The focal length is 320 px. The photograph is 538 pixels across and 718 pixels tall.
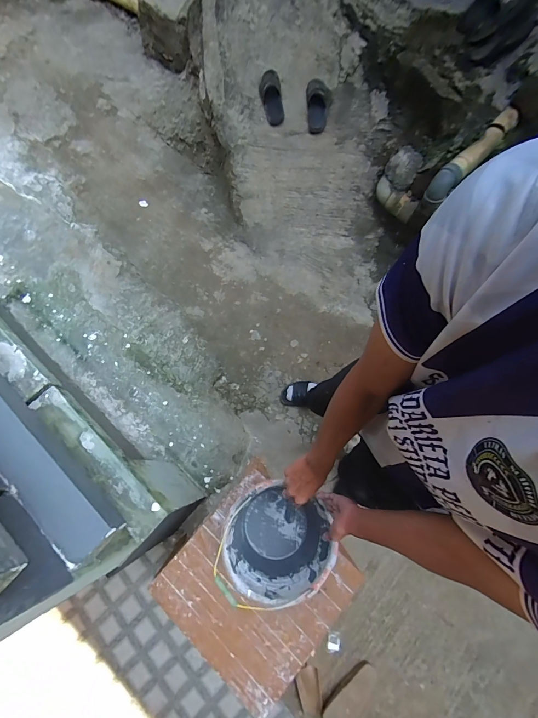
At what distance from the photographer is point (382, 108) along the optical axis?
1668mm

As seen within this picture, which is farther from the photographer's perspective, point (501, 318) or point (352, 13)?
point (352, 13)

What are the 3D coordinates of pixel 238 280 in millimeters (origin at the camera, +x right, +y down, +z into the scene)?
(-169, -426, 1736)

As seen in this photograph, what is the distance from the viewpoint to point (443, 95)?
1477mm

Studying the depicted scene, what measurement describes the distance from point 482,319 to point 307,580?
0.808m

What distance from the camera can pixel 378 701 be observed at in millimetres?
1187

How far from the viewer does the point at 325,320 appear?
5.594ft

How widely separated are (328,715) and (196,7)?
3.238 m

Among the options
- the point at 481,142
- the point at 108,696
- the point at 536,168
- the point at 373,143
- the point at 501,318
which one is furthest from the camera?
the point at 373,143

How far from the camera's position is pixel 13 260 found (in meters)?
1.747

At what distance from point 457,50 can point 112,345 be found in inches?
95.30

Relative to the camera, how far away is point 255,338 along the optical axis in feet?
5.433

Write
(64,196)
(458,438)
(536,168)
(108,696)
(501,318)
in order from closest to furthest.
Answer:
(536,168), (501,318), (458,438), (108,696), (64,196)

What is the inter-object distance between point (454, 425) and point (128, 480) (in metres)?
0.878

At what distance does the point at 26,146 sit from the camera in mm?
2032

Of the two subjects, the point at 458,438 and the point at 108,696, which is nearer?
the point at 458,438

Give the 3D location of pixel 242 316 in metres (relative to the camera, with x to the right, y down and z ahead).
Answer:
(-0.141, -0.226, 1.694)

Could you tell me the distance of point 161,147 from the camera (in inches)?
77.02

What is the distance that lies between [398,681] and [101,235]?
2.498m

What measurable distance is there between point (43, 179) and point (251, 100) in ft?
4.382

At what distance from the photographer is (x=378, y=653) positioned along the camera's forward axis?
1220 millimetres

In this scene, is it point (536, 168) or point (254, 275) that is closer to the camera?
point (536, 168)

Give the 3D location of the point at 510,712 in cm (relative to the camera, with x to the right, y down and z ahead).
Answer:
(89.8, 131.7, 118.5)
